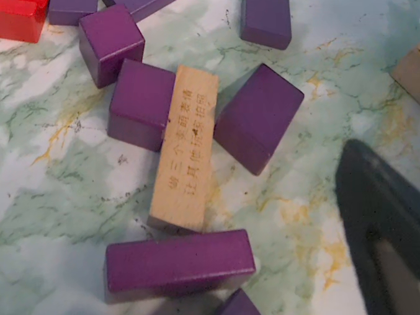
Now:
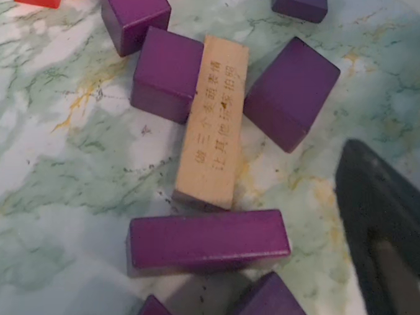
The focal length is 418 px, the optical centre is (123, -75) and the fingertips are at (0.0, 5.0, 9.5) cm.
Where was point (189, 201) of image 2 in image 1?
[162, 226]
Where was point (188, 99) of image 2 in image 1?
[162, 127]
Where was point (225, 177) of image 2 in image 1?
[196, 201]
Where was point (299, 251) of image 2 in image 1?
[267, 269]
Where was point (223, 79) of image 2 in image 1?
[194, 107]
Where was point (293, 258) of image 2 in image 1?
[261, 277]
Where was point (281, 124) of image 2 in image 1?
[248, 148]
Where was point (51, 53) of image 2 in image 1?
[31, 87]
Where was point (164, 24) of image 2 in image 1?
[138, 55]
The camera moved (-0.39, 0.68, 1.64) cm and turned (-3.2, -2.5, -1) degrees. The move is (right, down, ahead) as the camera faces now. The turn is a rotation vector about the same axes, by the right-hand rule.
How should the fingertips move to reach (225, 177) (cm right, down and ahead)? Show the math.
In image 1: (196, 201)
Lens distortion: small
Corrected for the turn = (196, 201) rotated by (3.2, 2.5, 1) degrees = (208, 172)
Shift in x = 208 − 225 = -17 px
Pixels from centre = 208 − 123 = 85 px
Depth = (focal length × move right − pixels from centre × move ahead) / shift = (418 × (-0.39) − 85 × 1.64) / (-17) = (-163.02 − 139.4) / (-17) = -302.42 / (-17) = 17.8 cm
Right of the camera ≈ 4.3 cm
Down from the camera ≈ 10.1 cm
From the fingertips = (right, down, depth) − fingertips = (4.3, 10.1, 17.8) − (0.0, 5.0, 9.5) = (4.3, 5.1, 8.3) cm
Between the fingers? no
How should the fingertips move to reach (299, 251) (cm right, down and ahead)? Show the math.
In image 1: (267, 269)
Lens distortion: small
Corrected for the turn = (267, 269) rotated by (3.2, 2.5, 1) degrees = (275, 239)
Shift in x = 275 − 299 = -24 px
Pixels from centre = 275 − 123 = 152 px
Depth = (focal length × move right − pixels from centre × move ahead) / shift = (418 × (-0.39) − 152 × 1.64) / (-24) = (-163.02 − 249.28) / (-24) = -412.3 / (-24) = 17.2 cm
Right of the camera ≈ 7.2 cm
Down from the camera ≈ 12.6 cm
From the fingertips = (right, down, depth) − fingertips = (7.2, 12.6, 17.2) − (0.0, 5.0, 9.5) = (7.2, 7.6, 7.7) cm
Between the fingers? no
